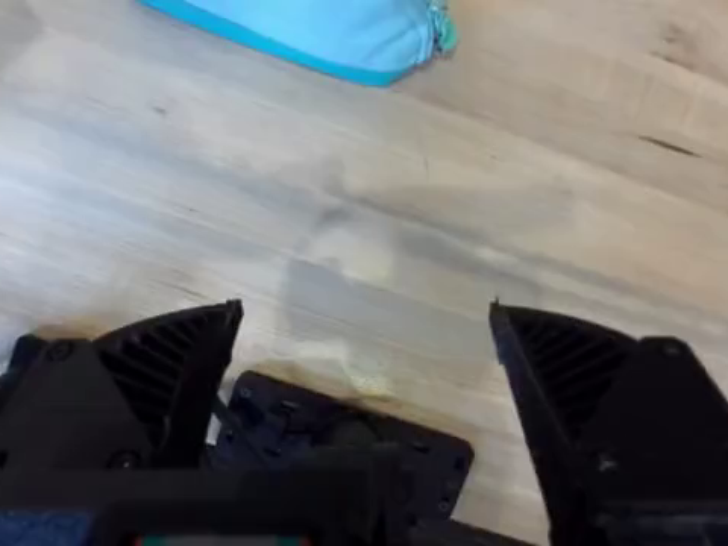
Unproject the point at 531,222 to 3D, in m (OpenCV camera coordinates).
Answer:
(0.131, -0.040, 0.433)

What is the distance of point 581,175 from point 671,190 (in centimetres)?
7.3

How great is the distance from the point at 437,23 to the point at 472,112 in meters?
0.083

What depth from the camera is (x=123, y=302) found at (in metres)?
0.426

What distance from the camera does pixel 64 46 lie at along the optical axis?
0.395m

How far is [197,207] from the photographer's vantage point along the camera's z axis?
0.417m

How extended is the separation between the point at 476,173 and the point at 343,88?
4.70 inches

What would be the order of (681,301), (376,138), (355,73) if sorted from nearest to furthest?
1. (355,73)
2. (376,138)
3. (681,301)

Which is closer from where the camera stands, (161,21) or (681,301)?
(161,21)

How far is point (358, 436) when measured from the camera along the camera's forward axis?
417mm

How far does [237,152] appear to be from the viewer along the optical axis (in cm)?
41.3

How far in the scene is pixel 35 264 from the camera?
0.418 m

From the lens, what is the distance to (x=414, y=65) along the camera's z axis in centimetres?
41.0

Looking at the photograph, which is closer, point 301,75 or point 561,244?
point 301,75

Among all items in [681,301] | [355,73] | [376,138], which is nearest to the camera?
[355,73]

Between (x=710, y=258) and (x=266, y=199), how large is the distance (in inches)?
13.98

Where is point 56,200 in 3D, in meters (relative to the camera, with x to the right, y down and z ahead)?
(-0.229, -0.054, 0.411)

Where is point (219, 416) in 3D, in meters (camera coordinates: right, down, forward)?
(-0.114, 0.112, 0.436)

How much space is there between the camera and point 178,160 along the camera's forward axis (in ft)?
1.350

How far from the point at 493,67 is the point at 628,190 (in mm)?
143

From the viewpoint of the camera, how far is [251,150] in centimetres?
41.3

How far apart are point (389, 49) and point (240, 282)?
202mm
